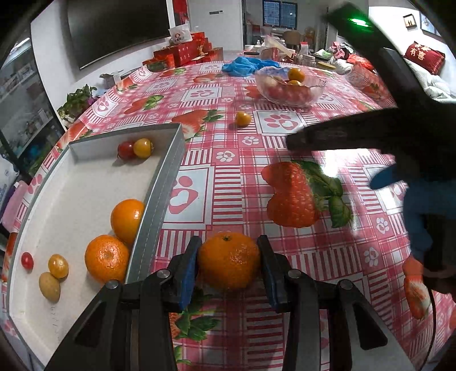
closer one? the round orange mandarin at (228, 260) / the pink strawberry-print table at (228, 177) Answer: Of the round orange mandarin at (228, 260) and the pink strawberry-print table at (228, 177), the camera is closer to the round orange mandarin.
